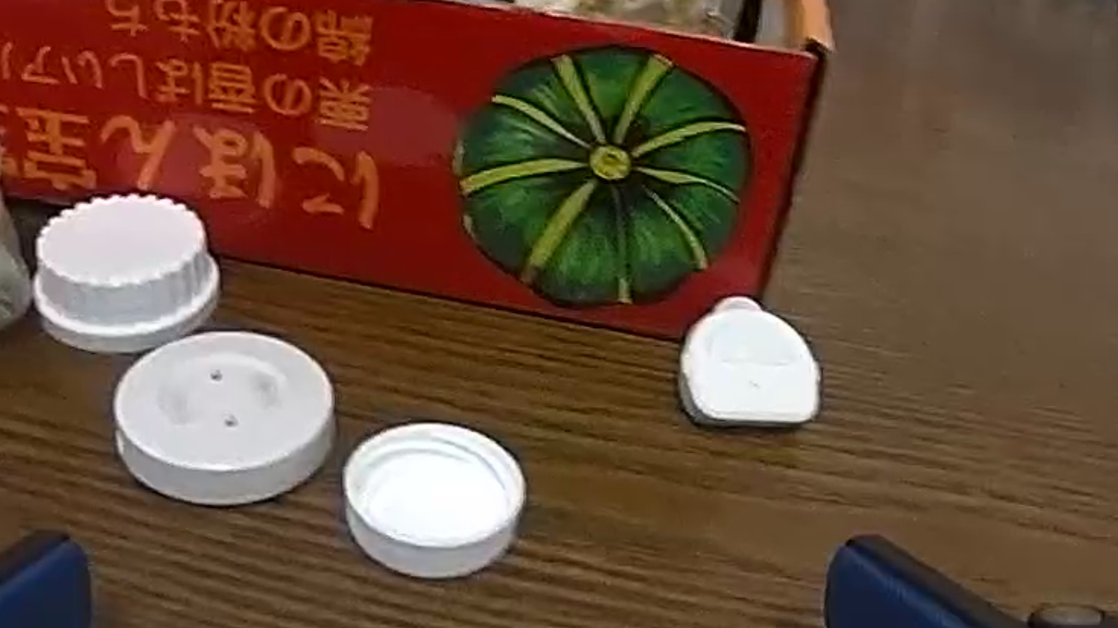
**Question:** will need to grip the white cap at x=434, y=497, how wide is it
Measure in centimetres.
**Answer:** ~3.0 centimetres

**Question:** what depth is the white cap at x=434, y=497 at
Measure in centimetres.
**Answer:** ~18.4 centimetres

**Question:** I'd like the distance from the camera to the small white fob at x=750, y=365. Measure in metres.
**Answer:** ~0.217 metres

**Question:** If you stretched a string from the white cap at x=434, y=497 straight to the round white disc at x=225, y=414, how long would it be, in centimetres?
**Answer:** ~4.2 centimetres

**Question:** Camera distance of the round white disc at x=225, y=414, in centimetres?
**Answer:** ~19.7 centimetres

